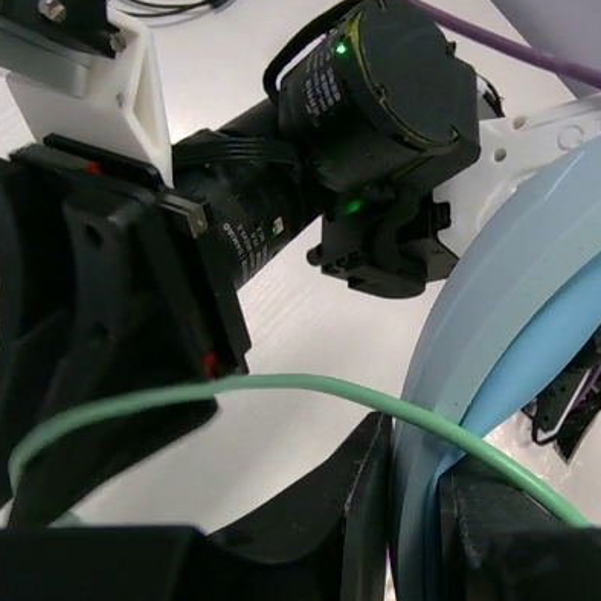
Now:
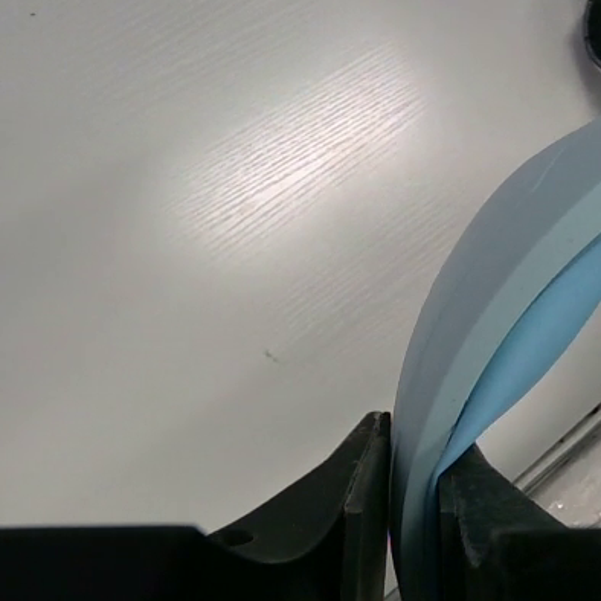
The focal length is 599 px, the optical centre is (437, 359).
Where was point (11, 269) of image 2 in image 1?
out of view
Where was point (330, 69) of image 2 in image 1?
hidden
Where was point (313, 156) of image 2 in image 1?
hidden
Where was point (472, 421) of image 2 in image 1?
moved
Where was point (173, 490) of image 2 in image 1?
out of view
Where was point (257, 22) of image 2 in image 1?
out of view
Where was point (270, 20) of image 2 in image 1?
hidden
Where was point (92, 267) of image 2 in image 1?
out of view
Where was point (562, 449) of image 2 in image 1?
hidden
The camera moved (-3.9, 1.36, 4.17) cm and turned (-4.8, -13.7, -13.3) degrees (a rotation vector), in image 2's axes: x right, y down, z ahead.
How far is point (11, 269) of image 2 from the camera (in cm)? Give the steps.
In image 1: out of view, so can't triangulate
Depth ≈ 37.4 cm
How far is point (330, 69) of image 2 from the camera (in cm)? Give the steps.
In image 1: hidden, so can't triangulate
Depth ≈ 43.7 cm
